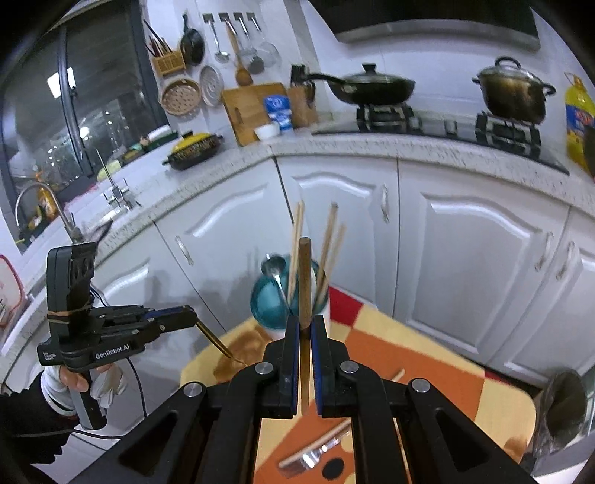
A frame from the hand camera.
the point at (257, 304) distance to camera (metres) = 0.347
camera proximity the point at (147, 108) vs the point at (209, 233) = point at (209, 233)
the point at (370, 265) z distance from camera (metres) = 0.764
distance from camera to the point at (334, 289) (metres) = 0.487
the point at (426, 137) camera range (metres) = 0.413
